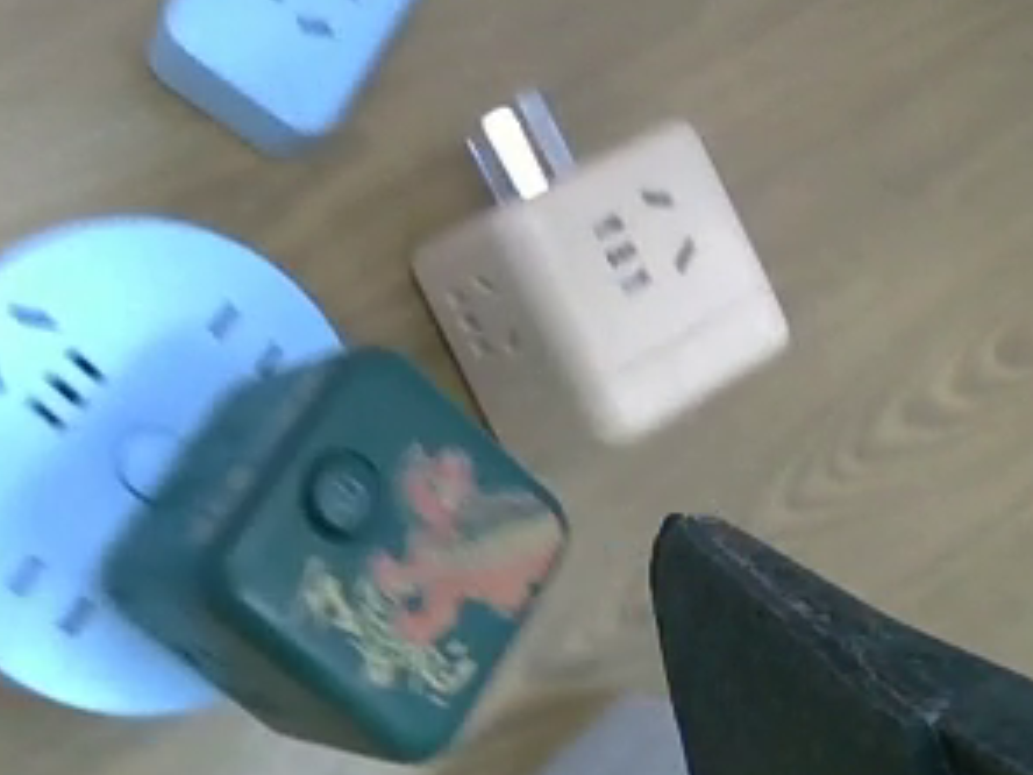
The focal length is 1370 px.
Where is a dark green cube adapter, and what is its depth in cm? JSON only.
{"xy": [343, 549], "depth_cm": 22.8}
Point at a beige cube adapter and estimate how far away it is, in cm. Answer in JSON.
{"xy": [598, 301], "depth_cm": 28.7}
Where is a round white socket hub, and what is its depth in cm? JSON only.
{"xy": [64, 375], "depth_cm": 27.0}
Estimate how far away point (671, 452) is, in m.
0.356
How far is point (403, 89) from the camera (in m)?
0.341
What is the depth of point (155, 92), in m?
0.318
